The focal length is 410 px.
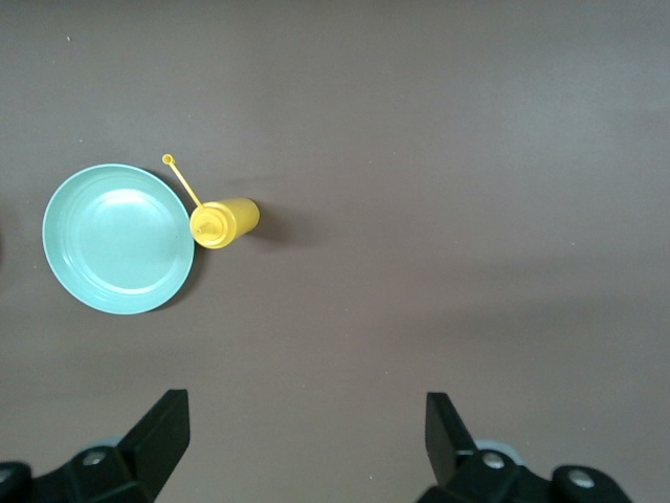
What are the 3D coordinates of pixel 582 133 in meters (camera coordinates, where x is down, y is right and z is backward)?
(-0.157, 0.321, -0.526)

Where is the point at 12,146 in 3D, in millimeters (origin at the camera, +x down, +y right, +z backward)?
(-141, -429, -529)

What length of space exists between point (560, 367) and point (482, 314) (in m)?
0.143

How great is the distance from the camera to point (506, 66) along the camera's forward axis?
512mm

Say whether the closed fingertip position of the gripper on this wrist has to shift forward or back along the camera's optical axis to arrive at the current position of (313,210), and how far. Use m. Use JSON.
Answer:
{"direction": "forward", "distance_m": 0.377}

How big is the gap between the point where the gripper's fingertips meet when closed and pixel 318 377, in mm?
433

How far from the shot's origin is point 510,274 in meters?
0.556

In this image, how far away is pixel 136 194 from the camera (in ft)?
1.743

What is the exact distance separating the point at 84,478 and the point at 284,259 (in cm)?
45.7

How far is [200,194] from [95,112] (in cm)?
16.9

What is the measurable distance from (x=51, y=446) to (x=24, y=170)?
405mm

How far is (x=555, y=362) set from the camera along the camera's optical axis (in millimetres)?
577

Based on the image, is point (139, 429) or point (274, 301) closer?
point (139, 429)

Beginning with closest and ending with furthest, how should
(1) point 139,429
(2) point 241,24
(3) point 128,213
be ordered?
(1) point 139,429
(2) point 241,24
(3) point 128,213

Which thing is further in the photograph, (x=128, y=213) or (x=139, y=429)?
(x=128, y=213)

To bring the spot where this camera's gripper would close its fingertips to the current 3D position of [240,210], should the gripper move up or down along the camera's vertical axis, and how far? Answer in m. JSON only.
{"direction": "up", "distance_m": 0.108}

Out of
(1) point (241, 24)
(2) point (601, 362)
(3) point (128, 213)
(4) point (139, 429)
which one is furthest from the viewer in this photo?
(2) point (601, 362)

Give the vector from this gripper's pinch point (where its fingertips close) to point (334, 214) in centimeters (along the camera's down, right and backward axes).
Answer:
(-11.2, 0.6, -37.7)

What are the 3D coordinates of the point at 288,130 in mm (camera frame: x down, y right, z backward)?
(-159, -64, -525)

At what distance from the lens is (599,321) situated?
567 mm

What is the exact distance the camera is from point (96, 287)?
21.53 inches

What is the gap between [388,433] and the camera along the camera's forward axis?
0.595m

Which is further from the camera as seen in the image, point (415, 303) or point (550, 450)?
point (550, 450)

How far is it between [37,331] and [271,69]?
490 mm

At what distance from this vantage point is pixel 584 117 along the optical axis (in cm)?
52.3

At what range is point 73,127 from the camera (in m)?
0.525

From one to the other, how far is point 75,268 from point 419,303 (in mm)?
469
